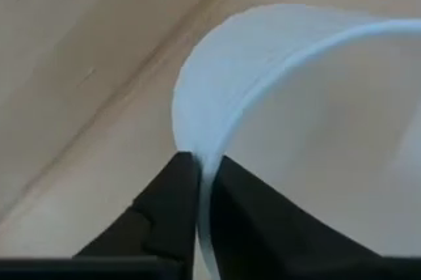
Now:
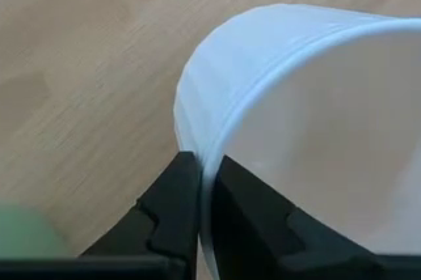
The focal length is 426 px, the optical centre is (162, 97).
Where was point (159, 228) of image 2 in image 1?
on the gripper
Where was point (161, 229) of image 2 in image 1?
on the gripper
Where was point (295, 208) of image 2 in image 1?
on the gripper
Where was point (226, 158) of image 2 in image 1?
on the gripper
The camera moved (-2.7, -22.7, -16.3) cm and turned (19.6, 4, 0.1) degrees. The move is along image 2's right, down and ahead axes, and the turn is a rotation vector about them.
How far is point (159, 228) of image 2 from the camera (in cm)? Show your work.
Match in image 1: it moves with the camera, so can't triangulate
Depth by eye: about 6.6 cm
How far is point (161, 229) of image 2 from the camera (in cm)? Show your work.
Match in image 1: it moves with the camera, so can't triangulate
Depth by eye: about 6.5 cm
